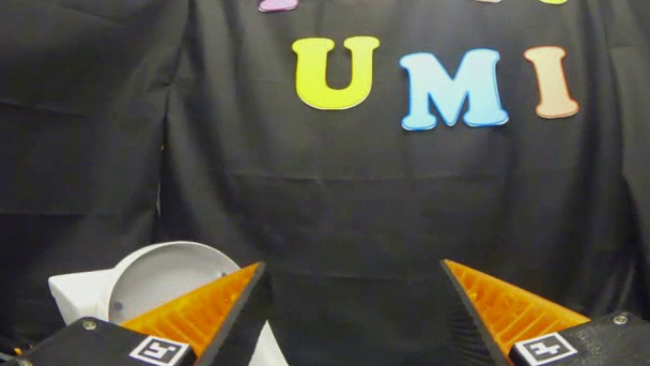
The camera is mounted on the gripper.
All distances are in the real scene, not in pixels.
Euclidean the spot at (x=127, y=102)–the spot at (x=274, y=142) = 60.4 centimetres
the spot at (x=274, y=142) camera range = 120.2 centimetres
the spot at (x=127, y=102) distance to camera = 112.4 centimetres
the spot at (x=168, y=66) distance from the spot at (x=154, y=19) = 25.0 centimetres
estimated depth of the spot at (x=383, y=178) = 112.3 centimetres
